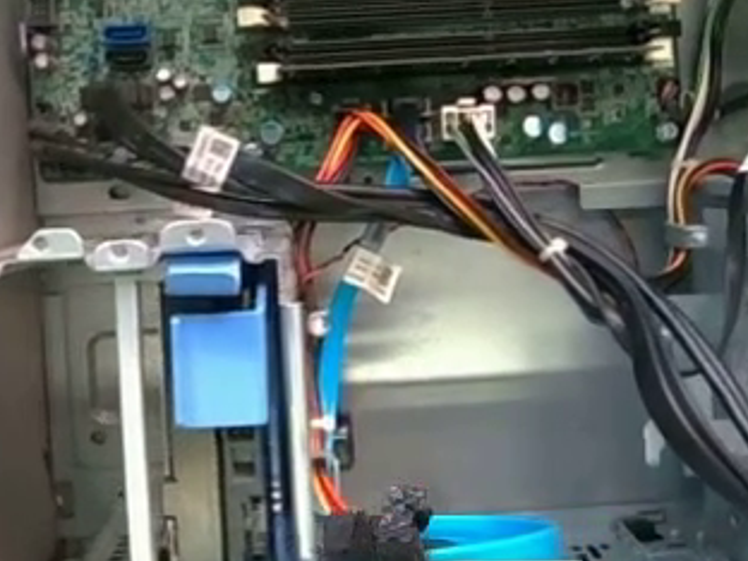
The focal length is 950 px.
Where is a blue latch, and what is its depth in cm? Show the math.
Pixel: (221, 327)
Opposite edges: (215, 255), (227, 427)
Size in pixels = sqrt((227 - 215)^2 + (427 - 255)^2) = 172 px
Physical size: about 4.0 cm
Distance = focal length * physical size / size in pixels = 950 * 4.0 / 172 = 22.1 cm
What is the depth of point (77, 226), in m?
0.366
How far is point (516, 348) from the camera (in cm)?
37.6
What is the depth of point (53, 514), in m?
0.357
